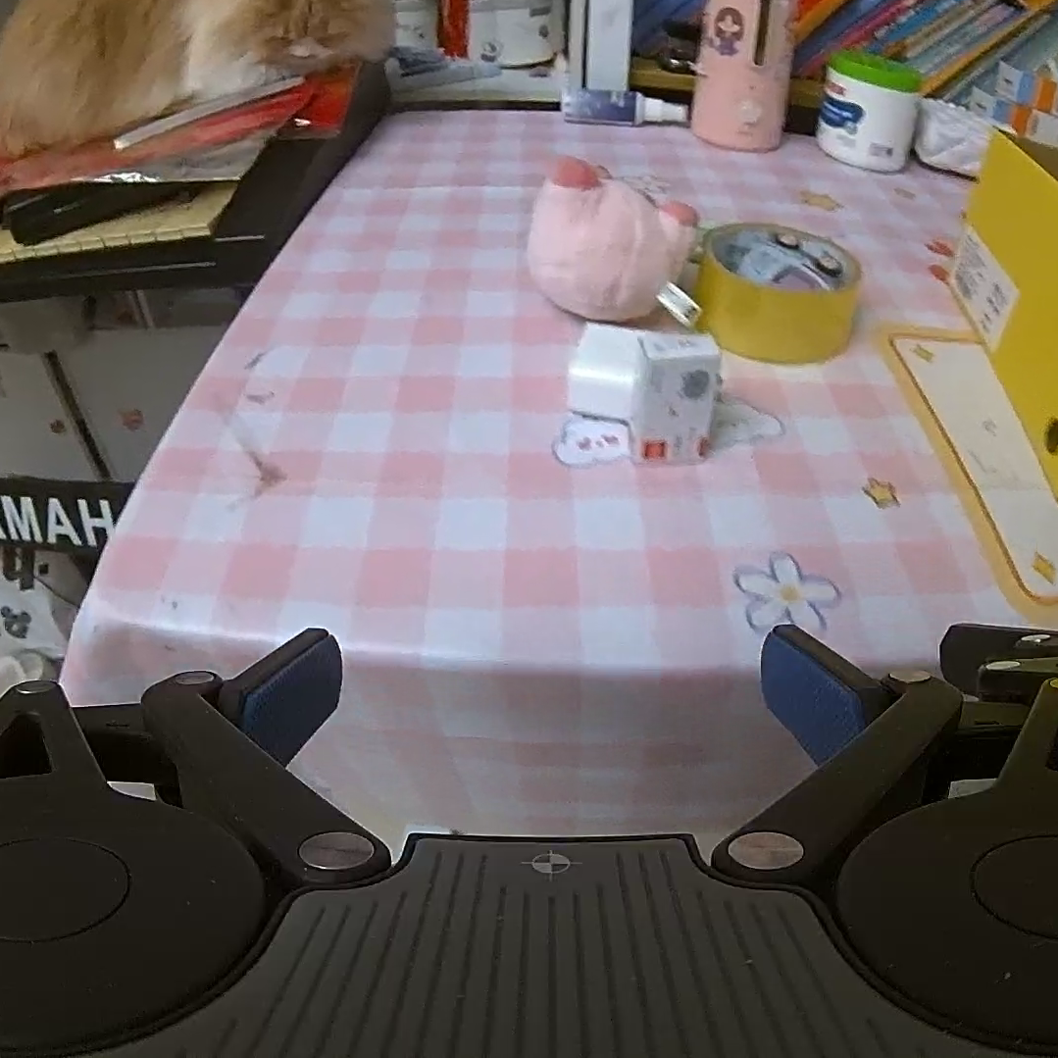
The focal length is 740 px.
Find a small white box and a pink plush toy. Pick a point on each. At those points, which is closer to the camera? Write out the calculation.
Small white box: at (679, 374), depth ≈ 28.4 cm
Pink plush toy: at (602, 250), depth ≈ 34.5 cm
Comparison: 28.4 < 34.5
Closer to the camera: small white box
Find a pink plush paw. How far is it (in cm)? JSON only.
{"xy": [576, 175], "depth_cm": 33.8}
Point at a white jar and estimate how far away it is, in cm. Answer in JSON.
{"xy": [870, 108], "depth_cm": 57.6}
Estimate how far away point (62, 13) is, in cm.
43.5
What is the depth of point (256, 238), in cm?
46.4
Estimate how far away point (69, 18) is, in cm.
43.7
